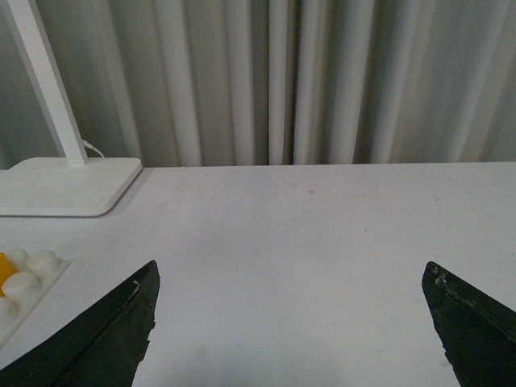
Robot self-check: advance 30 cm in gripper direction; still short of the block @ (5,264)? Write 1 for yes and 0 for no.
0

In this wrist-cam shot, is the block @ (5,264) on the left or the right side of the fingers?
Looks like left.

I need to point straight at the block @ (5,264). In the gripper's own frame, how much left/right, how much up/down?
The gripper should go 26.3 cm to the left and 14.8 cm down.

